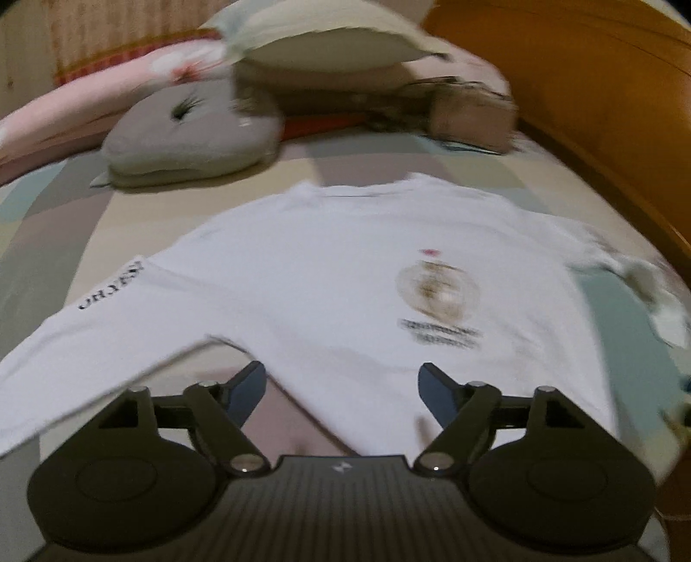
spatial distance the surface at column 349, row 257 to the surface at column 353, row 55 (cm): 44.1
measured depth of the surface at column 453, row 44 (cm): 104.0
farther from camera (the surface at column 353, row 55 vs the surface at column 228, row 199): surface at column 353, row 55
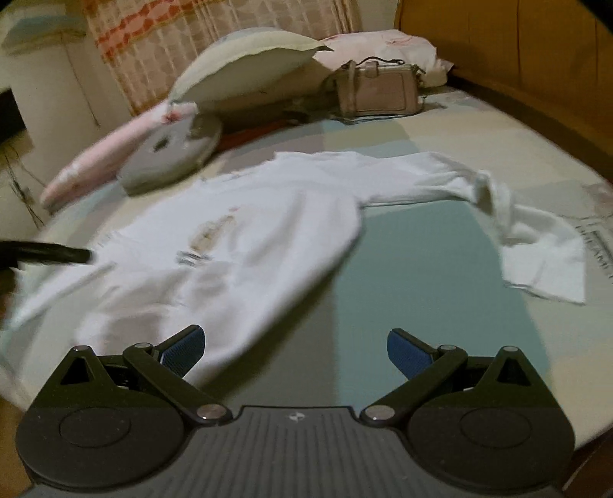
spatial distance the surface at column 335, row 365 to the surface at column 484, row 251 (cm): 18.7
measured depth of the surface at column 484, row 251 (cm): 24.6
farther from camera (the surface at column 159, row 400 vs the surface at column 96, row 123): surface at column 96, row 123
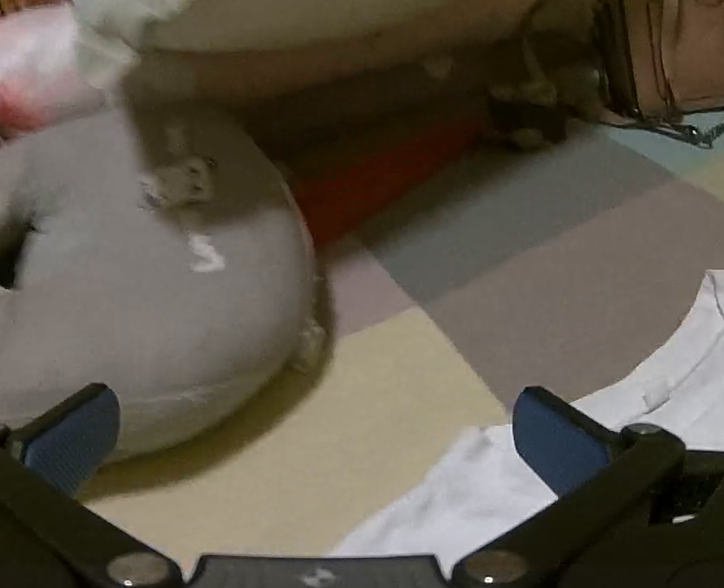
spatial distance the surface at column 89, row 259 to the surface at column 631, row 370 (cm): 29.5
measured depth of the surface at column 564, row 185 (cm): 42.6
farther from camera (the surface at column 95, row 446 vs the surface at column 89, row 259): surface at column 89, row 259
